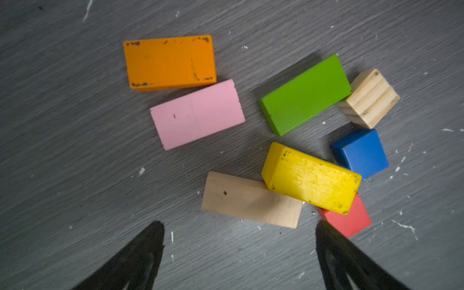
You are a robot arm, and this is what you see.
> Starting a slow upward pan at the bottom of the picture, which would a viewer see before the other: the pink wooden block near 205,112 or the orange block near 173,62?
the pink wooden block
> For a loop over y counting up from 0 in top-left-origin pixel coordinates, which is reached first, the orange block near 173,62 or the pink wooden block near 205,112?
the orange block
